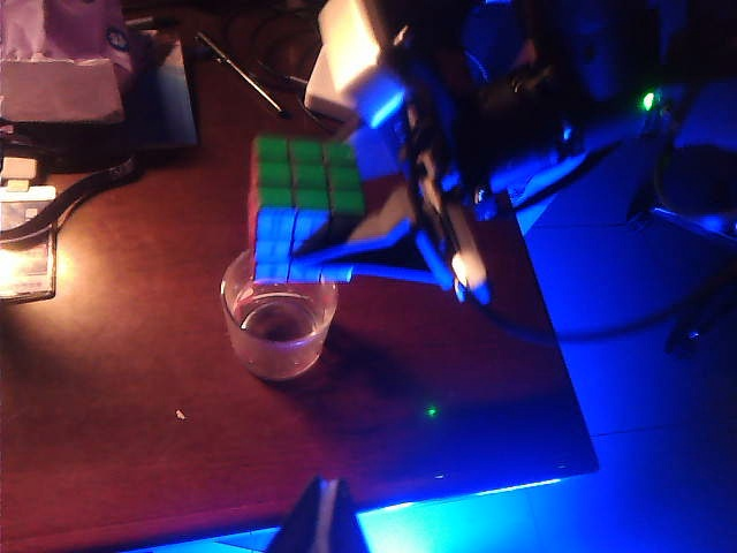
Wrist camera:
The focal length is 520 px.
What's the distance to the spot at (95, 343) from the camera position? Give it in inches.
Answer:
About 16.2 in.
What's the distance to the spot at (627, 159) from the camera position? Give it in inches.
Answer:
About 69.5 in.
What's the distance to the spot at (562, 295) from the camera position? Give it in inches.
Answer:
About 57.4 in.
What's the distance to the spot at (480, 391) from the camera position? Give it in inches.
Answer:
About 17.8 in.
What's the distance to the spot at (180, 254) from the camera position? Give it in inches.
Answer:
About 18.1 in.
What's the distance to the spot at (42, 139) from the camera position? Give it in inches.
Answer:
About 18.3 in.
